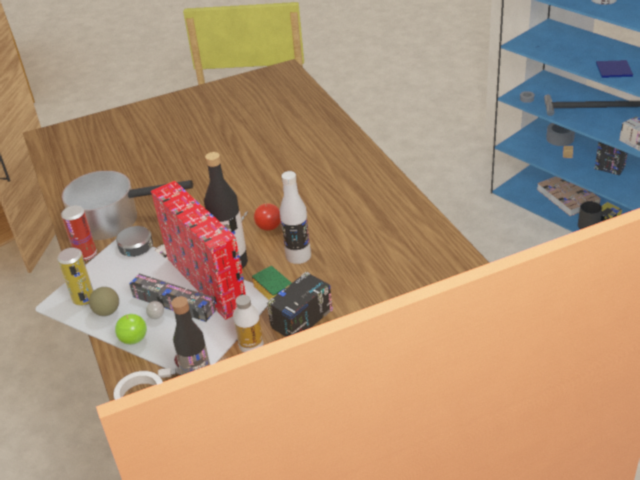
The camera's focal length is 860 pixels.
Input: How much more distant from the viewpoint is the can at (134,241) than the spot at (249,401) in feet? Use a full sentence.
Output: The depth of the can at (134,241) exceeds that of the spot at (249,401) by 3.1 ft.
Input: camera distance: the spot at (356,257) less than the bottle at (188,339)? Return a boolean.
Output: False
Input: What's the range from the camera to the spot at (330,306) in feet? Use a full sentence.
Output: From the viewpoint of this photo, the spot at (330,306) is 6.2 ft away.
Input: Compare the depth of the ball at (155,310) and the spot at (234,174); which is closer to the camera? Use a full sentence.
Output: In the depth comparison of the ball at (155,310) and the spot at (234,174), the closer one is the ball at (155,310).
